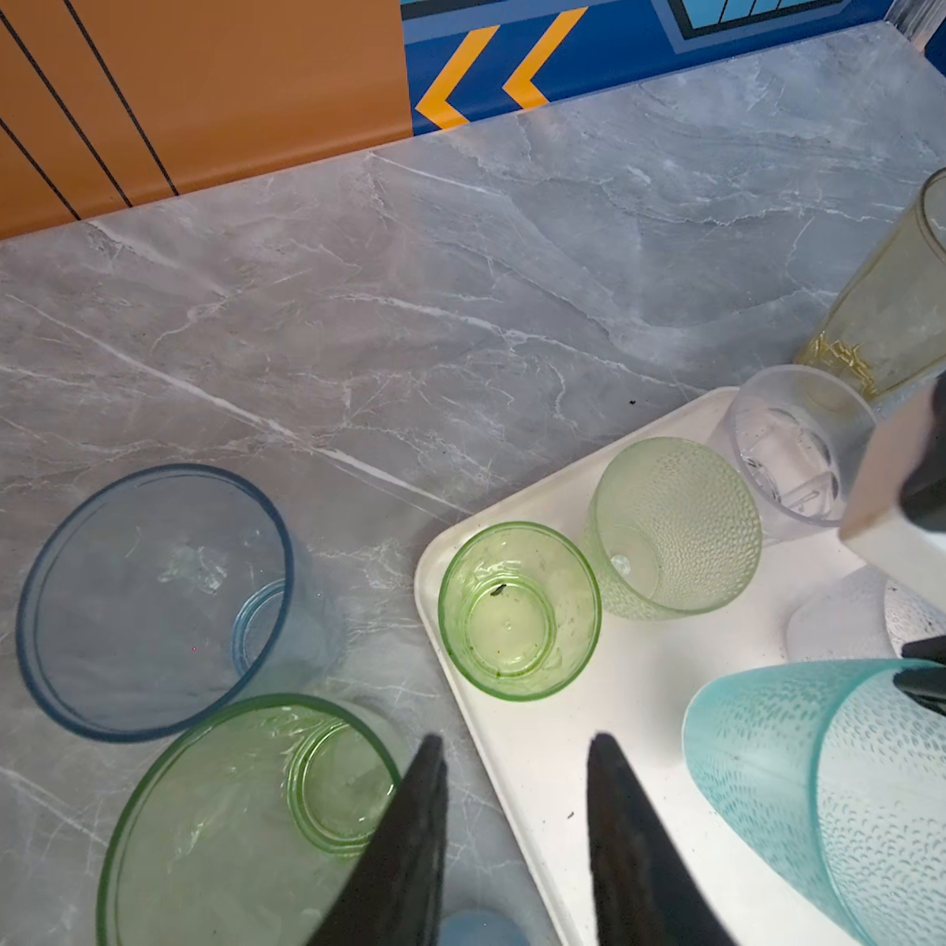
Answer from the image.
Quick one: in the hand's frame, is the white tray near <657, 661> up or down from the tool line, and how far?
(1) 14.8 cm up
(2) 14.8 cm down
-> 2
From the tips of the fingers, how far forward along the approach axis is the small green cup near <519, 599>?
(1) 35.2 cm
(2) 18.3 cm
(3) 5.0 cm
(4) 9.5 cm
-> 2
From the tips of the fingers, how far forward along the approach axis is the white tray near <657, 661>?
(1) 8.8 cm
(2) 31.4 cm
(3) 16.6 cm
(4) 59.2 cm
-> 3
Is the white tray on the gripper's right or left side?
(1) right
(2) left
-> 1
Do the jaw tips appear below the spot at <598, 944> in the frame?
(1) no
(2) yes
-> 1
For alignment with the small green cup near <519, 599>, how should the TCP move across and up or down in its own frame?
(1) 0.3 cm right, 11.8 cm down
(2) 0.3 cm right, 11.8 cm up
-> 1
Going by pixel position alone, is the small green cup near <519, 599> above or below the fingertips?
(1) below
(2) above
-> 2
